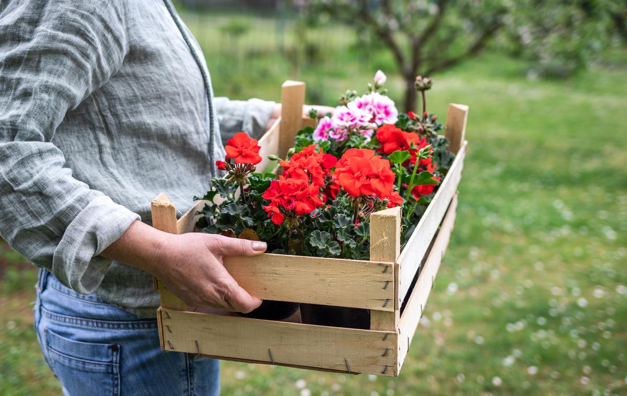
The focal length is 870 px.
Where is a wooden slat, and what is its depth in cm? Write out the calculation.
Pixel: (279, 342)
Edges: (163, 333), (392, 355)
Size in the image = √((392 - 163)² + (355 - 333)²) = 230 px
Physical size ≈ 29.8 cm
Depth = focal length × physical size / size in the image = 870 × 29.8 / 230 = 112.7 cm
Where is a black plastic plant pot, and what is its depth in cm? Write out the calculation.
Pixel: (335, 316)
Edges: (300, 312), (369, 319)
Size in the image = √((369 - 300)² + (319 - 312)²) = 69 px
Physical size ≈ 9.2 cm
Depth = focal length × physical size / size in the image = 870 × 9.2 / 69 = 116.0 cm
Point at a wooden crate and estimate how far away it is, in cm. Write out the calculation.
Pixel: (322, 279)
Edges: (162, 347), (452, 222)
Size in the image = √((452 - 162)² + (347 - 222)²) = 316 px
Physical size ≈ 40.5 cm
Depth = focal length × physical size / size in the image = 870 × 40.5 / 316 = 111.5 cm
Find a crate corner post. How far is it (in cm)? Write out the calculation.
Pixel: (170, 227)
Edges: (162, 192), (169, 307)
Size in the image = √((169 - 162)² + (307 - 192)²) = 115 px
Physical size ≈ 14.3 cm
Depth = focal length × physical size / size in the image = 870 × 14.3 / 115 = 108.2 cm
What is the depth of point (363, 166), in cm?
111.1
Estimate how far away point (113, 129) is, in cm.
114.1
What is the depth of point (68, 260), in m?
1.037
